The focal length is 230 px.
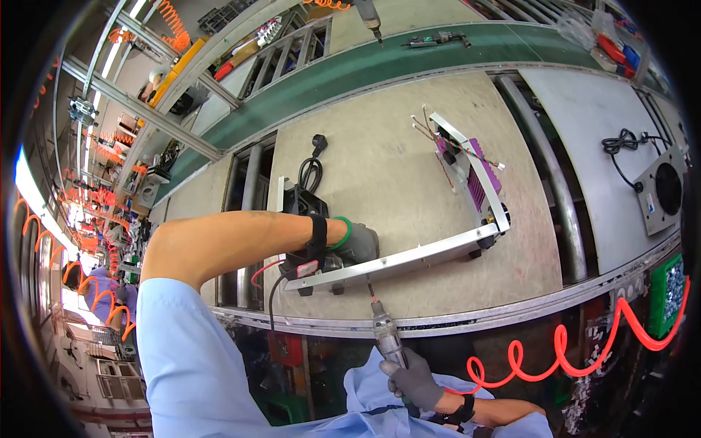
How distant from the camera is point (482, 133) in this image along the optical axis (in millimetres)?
426

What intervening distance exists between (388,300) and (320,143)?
41.6cm

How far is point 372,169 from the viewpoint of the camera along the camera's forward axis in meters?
0.513

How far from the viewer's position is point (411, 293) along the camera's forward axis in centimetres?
40.6

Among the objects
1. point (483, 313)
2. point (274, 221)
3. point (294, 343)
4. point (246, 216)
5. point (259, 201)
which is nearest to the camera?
point (246, 216)

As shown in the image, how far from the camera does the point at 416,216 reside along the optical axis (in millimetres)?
444

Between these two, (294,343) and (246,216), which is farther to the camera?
(294,343)

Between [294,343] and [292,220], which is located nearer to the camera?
[292,220]

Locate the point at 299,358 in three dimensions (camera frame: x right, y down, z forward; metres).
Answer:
(-0.255, 0.597, 0.843)

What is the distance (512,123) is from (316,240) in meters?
0.501

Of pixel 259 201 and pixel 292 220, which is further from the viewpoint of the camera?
pixel 259 201

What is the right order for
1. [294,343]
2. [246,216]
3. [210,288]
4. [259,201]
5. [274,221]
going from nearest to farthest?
1. [246,216]
2. [274,221]
3. [210,288]
4. [259,201]
5. [294,343]

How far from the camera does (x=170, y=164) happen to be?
3.763 feet

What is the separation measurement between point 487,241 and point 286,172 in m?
0.544

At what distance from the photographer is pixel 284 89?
802mm

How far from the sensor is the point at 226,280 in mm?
761

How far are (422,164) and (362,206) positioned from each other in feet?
0.540

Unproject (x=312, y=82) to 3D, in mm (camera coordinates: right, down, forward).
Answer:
(-169, -544, 731)

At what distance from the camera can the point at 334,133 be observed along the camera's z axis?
585mm

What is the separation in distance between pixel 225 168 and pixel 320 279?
745 millimetres

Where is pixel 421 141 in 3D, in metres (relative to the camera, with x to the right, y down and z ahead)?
(0.149, -0.190, 0.479)

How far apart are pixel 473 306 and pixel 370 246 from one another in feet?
0.734

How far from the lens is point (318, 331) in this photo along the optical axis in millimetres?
456
